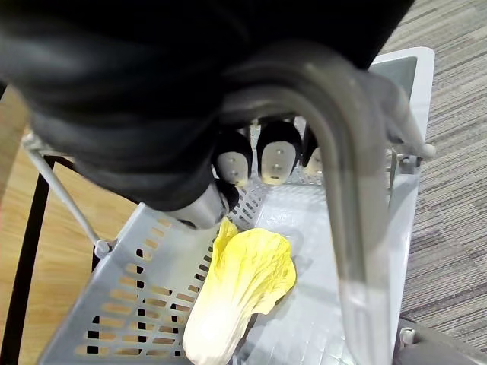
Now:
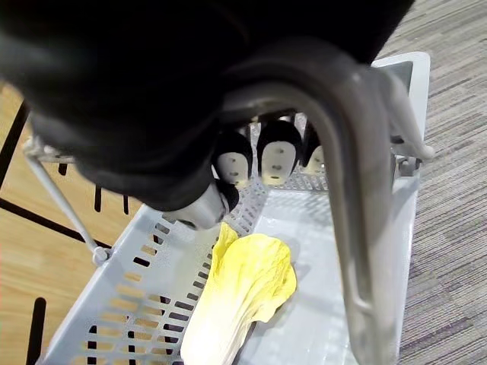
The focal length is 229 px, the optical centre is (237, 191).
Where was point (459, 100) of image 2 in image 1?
out of view
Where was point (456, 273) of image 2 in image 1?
[481, 241]
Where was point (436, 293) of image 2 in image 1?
[459, 259]
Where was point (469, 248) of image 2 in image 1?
out of view
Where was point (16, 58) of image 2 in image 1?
on the gripper
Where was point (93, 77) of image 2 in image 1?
on the gripper
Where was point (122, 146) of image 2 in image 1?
on the gripper
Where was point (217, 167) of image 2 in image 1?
on the gripper
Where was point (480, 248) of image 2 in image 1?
out of view
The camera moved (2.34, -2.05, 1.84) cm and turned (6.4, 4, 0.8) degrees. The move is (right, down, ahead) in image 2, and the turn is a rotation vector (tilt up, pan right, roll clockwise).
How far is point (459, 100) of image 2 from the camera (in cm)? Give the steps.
Match in image 1: out of view, so can't triangulate
Depth by eye ~ 71.4 cm
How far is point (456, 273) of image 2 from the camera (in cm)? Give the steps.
Match in image 1: (481, 241)
Lens distortion: too large to triangulate
Depth by eye ~ 47.0 cm
